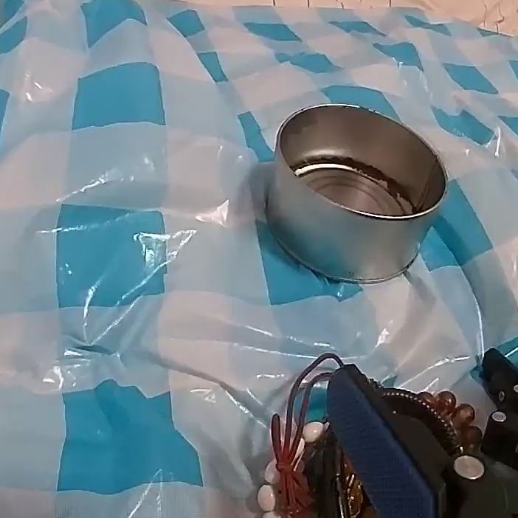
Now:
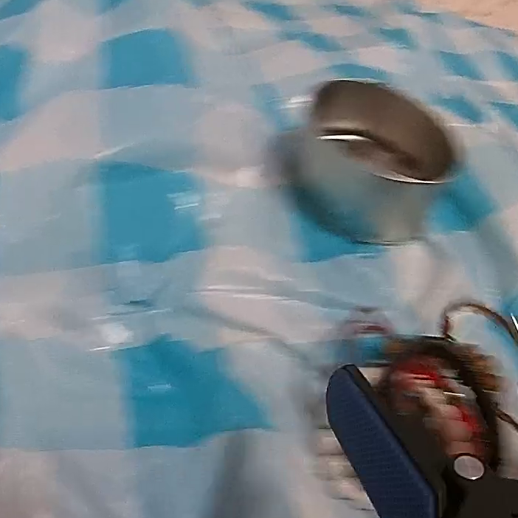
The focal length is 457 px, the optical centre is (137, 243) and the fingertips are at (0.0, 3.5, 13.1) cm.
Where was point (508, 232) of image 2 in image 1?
[504, 267]
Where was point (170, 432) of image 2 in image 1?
[98, 478]
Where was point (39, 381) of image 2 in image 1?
out of view
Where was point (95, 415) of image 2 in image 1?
[30, 456]
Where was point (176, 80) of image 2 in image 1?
[150, 116]
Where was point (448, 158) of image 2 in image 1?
[440, 185]
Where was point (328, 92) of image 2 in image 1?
[304, 121]
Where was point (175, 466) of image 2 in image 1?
[95, 512]
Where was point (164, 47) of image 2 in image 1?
[141, 81]
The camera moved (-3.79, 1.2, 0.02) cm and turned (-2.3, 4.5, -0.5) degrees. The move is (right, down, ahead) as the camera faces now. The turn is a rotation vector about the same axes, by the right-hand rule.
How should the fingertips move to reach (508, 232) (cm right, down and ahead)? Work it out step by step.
Match in image 1: (504, 267)
Lens distortion: too large to triangulate
Estimated depth ≈ 21.8 cm
Right of the camera ≈ 23.5 cm
Down from the camera ≈ -0.6 cm
Offset = (right, down, depth) - fingertips = (23.5, -0.6, 21.8) - (0.0, 3.5, 13.1) = (23.5, -4.1, 8.7) cm
Between the fingers? no
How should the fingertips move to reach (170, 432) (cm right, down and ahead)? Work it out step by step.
Match in image 1: (98, 478)
Lens distortion: significant, but it mostly cancels in the depth
Without the rotation = (98, 478) rotated by (2.3, -4.5, 0.5) degrees = (61, 457)
Disparity in x = 61 - 170 = -109 px
Pixels from centre = 61 - 137 = -76 px
Depth = (focal length · move right - pixels from centre · move ahead) / disparity = (457 · (-3.79) - (-76) · 0.02) / (-109) = (-1732.03 - (-1.52)) / (-109) = -1730.51 / (-109) = 15.9 cm
Right of the camera ≈ 1.2 cm
Down from the camera ≈ 7.0 cm
Offset = (right, down, depth) - fingertips = (1.2, 7.0, 15.9) - (0.0, 3.5, 13.1) = (1.2, 3.5, 2.8) cm
Between the fingers? no
